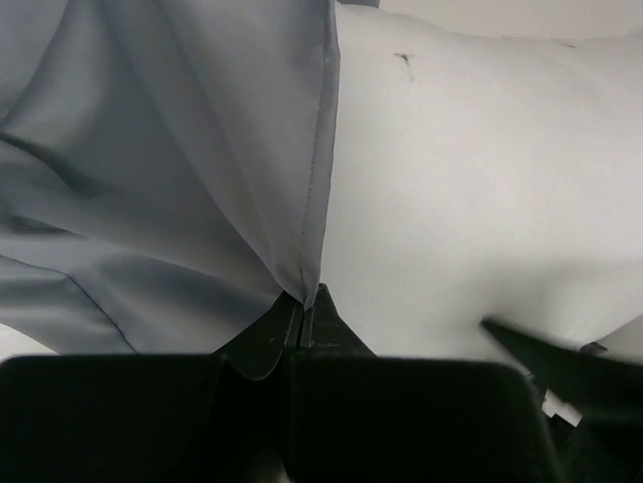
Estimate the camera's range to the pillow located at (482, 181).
Roughly 0.26 m
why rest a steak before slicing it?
Resting helps the meat hold on to its juices when you cut it.
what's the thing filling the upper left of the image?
It's a piece of grey fabric with a stitched edge.
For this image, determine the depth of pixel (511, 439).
Roughly 0.03 m
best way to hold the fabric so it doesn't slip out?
pinch firmly near the hem
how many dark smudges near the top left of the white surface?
just one
